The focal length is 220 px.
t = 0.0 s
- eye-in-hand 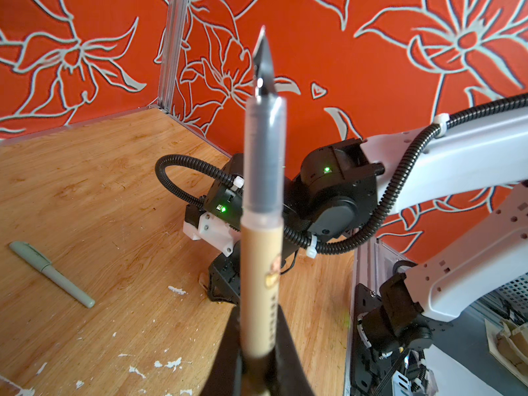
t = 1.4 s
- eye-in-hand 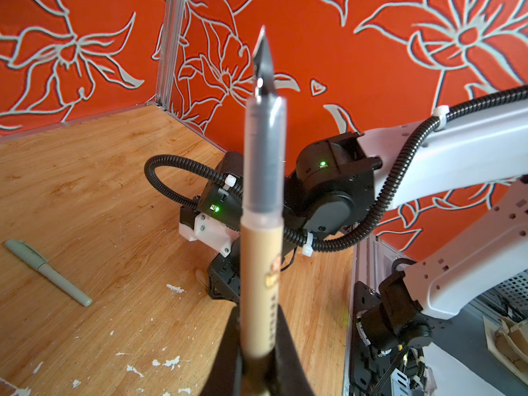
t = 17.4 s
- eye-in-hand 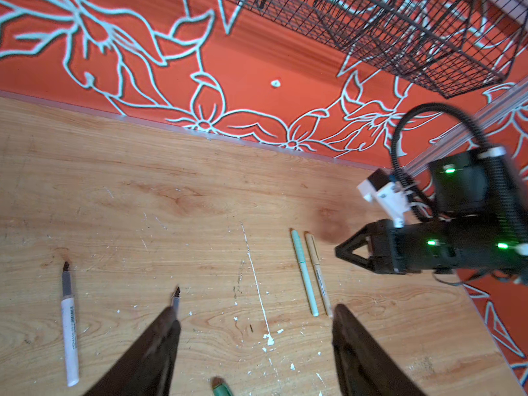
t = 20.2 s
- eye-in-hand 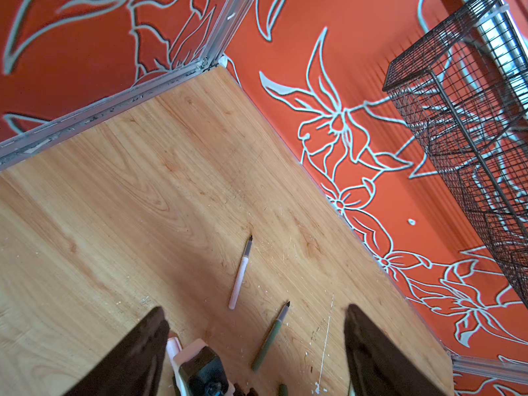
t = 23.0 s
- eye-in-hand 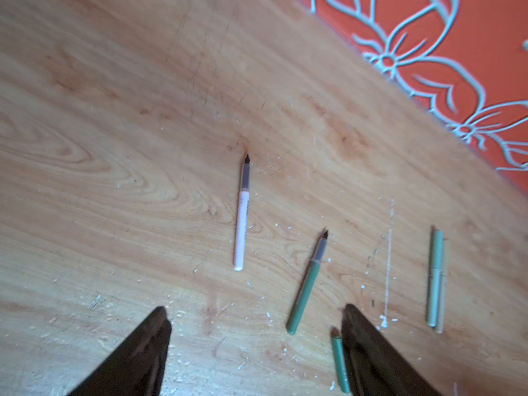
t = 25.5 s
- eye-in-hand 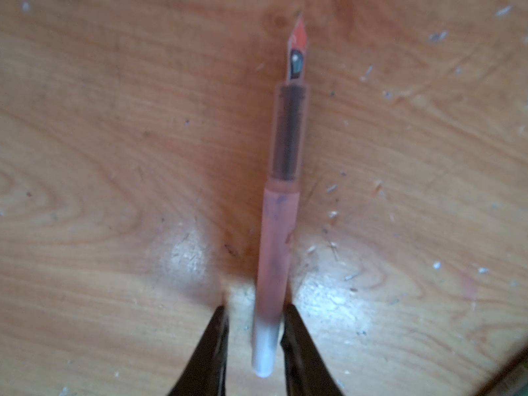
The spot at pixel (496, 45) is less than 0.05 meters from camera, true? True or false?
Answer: False
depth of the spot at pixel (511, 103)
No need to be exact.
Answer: 0.07 meters
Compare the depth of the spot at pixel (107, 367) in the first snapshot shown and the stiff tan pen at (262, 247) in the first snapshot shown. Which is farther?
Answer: The spot at pixel (107, 367) in the first snapshot shown
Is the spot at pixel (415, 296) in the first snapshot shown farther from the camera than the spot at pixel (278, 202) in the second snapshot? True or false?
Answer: True
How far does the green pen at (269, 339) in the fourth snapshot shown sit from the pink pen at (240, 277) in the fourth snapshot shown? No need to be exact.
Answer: 0.11 meters
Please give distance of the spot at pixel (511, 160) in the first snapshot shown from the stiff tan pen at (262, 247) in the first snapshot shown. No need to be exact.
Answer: 0.24 meters
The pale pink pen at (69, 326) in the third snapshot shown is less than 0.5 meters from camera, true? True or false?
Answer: True
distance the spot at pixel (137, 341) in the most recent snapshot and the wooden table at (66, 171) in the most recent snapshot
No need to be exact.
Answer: 0.08 meters
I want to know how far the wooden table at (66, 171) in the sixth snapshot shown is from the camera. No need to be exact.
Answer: 0.08 meters
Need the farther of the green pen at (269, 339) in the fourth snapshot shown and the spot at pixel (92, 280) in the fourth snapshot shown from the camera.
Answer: The green pen at (269, 339) in the fourth snapshot shown
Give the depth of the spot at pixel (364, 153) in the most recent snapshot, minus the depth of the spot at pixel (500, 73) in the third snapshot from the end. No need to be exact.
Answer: -0.26 meters
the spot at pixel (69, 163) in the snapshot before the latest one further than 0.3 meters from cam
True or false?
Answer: False
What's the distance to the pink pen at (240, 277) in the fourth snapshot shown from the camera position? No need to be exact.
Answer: 0.38 meters
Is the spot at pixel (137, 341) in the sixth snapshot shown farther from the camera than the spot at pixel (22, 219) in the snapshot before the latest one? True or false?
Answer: False
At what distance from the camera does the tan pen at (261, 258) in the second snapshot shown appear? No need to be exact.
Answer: 0.06 meters
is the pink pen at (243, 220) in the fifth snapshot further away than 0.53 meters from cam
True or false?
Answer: False
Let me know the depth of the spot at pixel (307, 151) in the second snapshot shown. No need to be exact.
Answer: 0.23 meters
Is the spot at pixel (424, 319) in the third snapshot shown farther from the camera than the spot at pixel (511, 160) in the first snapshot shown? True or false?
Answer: True
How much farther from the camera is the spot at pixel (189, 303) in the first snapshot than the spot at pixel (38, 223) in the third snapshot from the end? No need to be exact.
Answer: 0.10 meters
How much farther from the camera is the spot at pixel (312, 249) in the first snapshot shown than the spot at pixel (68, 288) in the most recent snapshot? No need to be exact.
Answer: 0.13 meters
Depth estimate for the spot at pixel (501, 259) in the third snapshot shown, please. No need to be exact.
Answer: 0.24 meters
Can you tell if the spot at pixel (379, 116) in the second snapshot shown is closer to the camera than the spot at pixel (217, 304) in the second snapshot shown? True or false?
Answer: False
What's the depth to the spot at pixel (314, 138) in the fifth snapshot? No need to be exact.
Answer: 0.32 meters
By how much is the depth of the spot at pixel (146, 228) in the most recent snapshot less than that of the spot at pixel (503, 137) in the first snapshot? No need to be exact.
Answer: 0.09 meters
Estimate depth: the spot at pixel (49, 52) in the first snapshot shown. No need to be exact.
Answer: 0.40 meters
